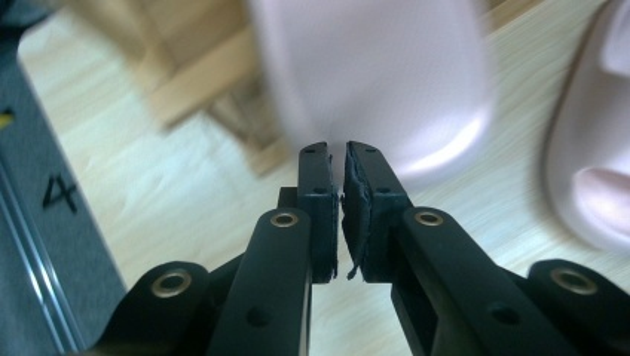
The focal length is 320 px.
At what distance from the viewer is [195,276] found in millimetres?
63

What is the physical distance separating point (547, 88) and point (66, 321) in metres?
1.54

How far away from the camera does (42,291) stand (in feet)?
3.85

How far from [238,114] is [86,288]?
1197mm

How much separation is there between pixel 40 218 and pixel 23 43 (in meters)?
1.10

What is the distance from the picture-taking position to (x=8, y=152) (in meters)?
1.23

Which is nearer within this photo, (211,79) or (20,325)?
(211,79)

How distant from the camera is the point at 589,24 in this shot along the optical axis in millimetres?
336

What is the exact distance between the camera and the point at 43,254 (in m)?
1.19

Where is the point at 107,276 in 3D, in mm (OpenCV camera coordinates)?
(-751, 356, 1158)

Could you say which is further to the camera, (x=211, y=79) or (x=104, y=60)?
(x=104, y=60)

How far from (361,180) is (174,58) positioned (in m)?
0.12

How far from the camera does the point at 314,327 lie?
32.4 centimetres

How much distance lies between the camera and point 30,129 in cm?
123.6

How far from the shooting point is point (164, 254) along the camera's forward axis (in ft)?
1.13

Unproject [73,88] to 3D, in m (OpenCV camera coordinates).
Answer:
(-0.284, -0.106, 0.375)

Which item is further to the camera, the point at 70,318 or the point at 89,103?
the point at 70,318
